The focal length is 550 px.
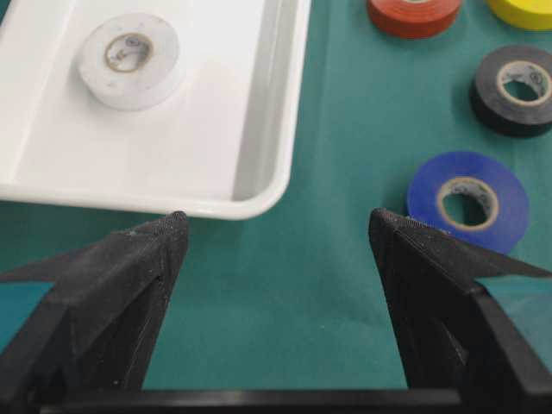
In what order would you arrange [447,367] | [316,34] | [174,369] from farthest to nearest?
[316,34] → [174,369] → [447,367]

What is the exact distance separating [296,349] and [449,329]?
0.744ft

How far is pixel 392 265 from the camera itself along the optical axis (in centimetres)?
14.4

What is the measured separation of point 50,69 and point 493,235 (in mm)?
343

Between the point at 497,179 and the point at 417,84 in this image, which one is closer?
the point at 497,179

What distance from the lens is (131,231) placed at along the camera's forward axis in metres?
0.14

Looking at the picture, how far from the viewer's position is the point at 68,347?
0.09 metres

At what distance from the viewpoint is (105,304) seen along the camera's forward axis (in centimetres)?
10.3

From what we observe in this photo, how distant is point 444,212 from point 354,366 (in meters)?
0.11

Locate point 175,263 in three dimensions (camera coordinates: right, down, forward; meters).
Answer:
(-0.026, 0.017, 0.154)

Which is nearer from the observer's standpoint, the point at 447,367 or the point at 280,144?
the point at 447,367

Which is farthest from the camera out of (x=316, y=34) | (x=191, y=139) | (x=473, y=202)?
(x=316, y=34)

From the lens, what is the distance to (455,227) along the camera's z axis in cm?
33.3

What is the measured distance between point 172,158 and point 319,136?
0.10 meters

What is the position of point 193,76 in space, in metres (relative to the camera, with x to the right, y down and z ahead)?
(-0.057, -0.096, 0.415)

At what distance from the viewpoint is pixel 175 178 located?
38.0 cm

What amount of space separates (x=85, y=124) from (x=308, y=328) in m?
0.22

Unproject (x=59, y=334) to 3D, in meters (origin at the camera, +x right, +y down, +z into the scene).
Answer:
(-0.034, 0.021, 0.088)

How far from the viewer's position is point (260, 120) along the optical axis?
395mm

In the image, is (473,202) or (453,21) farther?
(453,21)

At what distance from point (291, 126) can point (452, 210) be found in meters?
0.12

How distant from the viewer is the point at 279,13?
1.417ft

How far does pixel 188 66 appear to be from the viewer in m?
0.42
